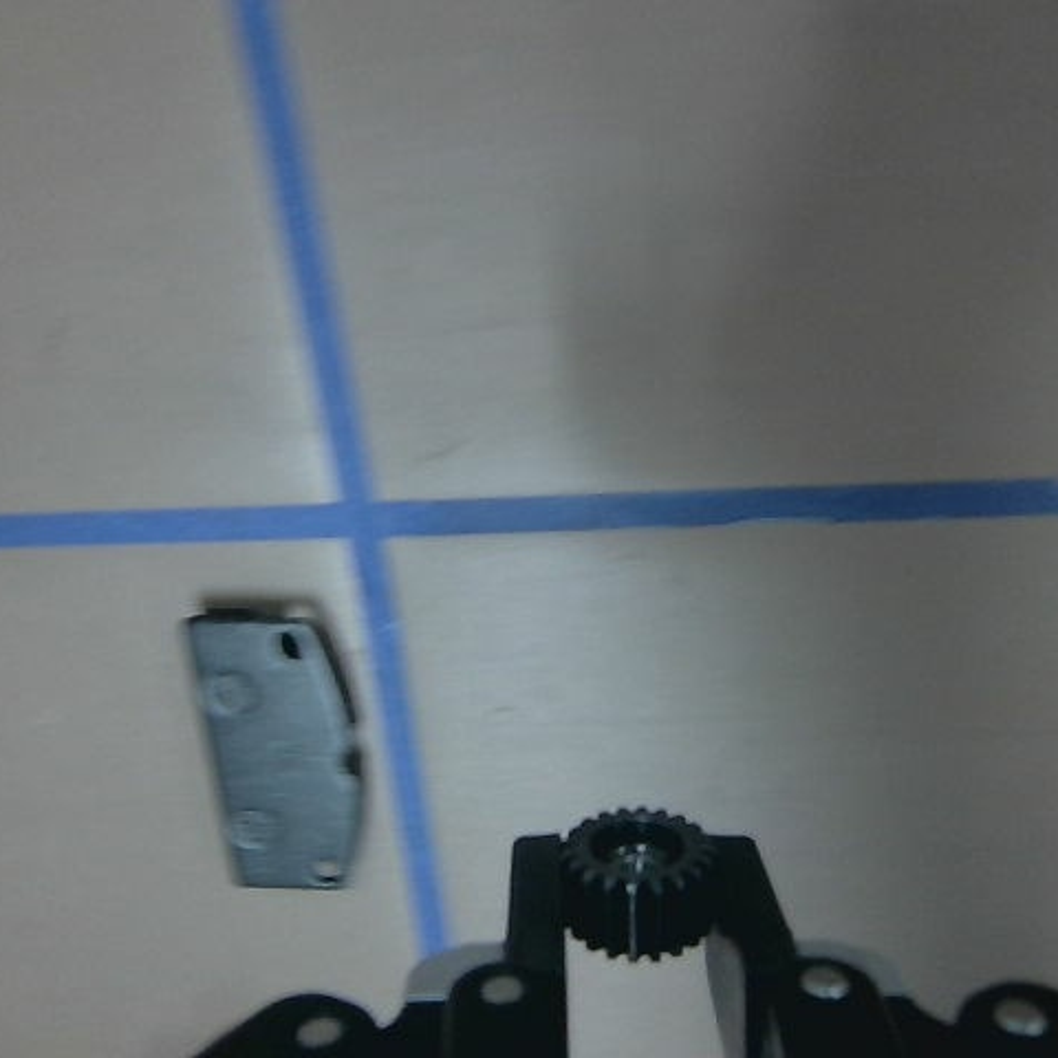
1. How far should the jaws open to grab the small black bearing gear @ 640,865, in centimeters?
around 2.1 cm
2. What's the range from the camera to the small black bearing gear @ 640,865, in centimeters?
around 15.2 cm
